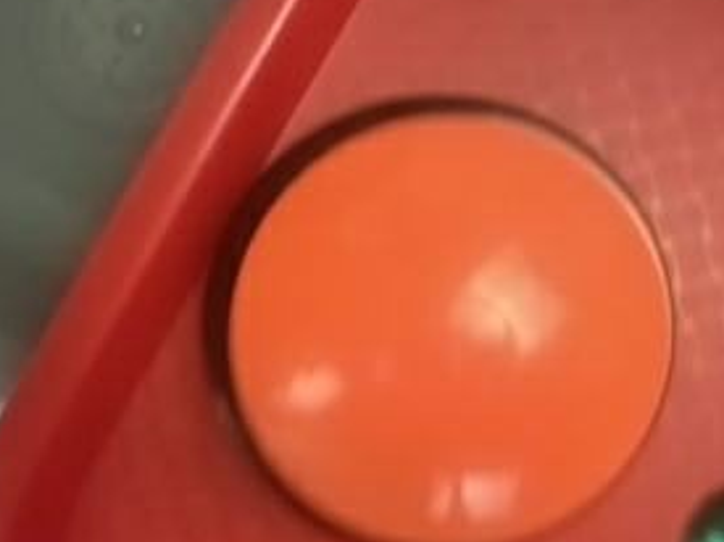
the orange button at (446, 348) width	6.7 centimetres
